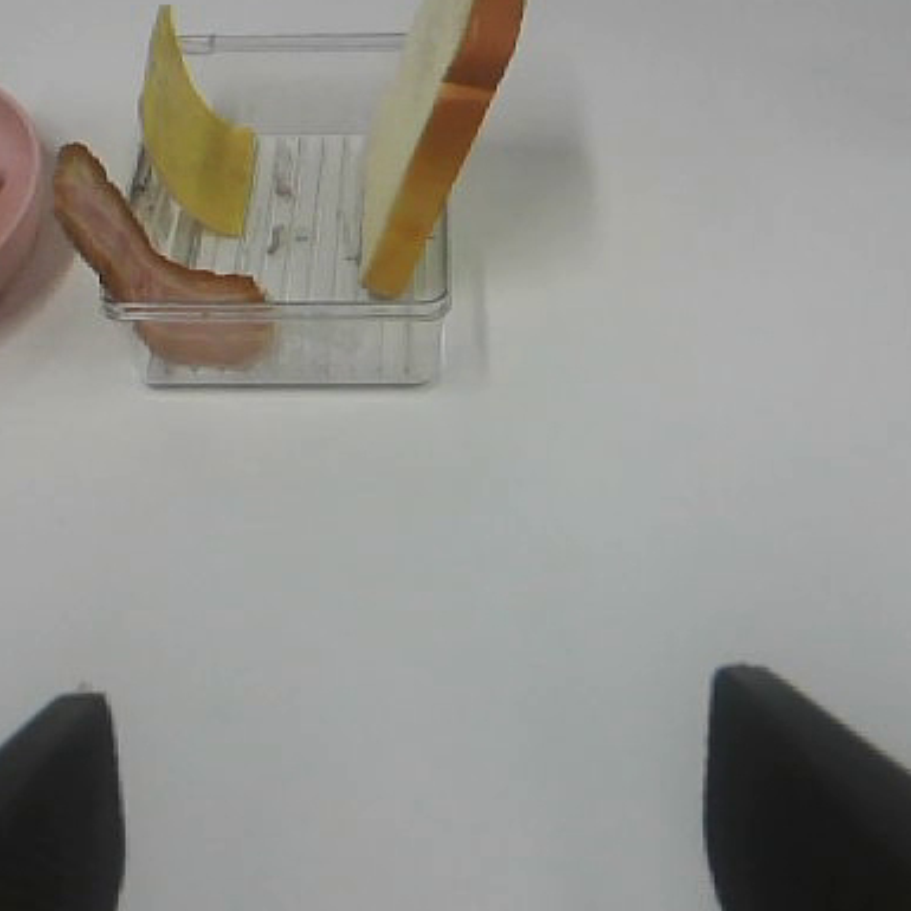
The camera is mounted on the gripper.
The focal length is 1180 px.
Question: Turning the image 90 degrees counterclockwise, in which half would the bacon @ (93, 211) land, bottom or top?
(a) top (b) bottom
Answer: b

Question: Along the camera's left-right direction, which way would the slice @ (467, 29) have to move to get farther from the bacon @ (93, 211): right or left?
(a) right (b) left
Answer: a

